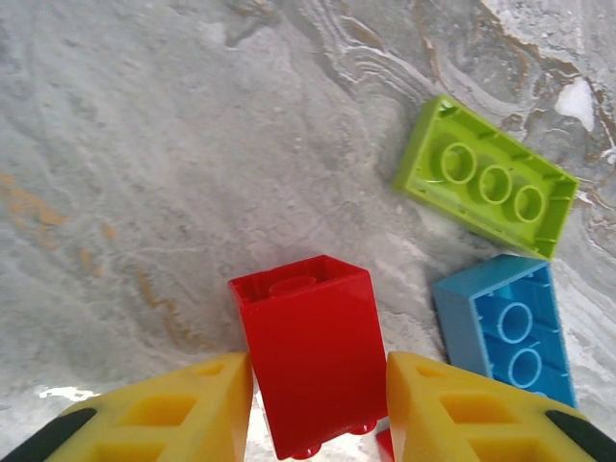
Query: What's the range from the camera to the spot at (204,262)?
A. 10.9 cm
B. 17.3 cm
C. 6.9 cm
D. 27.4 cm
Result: A
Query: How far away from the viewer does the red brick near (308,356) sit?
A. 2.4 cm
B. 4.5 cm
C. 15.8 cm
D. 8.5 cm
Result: D
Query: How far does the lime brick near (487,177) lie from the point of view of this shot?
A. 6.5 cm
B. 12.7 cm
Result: B
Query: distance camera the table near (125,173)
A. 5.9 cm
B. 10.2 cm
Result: B
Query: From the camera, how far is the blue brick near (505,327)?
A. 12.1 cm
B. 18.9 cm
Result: A
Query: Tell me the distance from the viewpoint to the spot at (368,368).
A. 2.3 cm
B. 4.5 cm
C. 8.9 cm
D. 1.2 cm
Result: C
